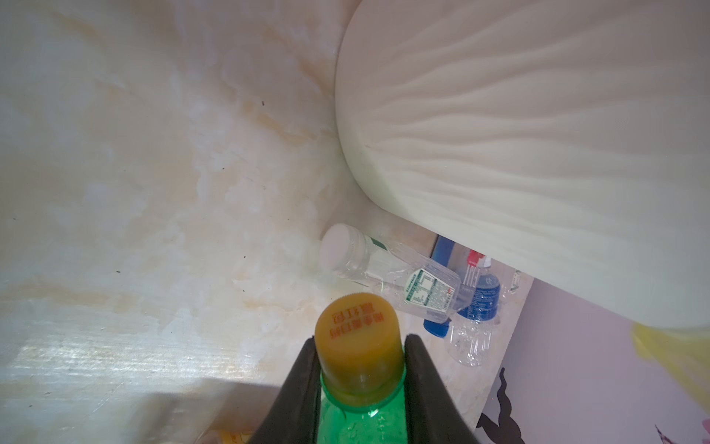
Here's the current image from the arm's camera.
The estimated depth of the yellow cap seen at x=358, y=343 from the camera is 3.1 in.
In reality, the yellow cap seen at x=358, y=343 is 1.1 in wide.
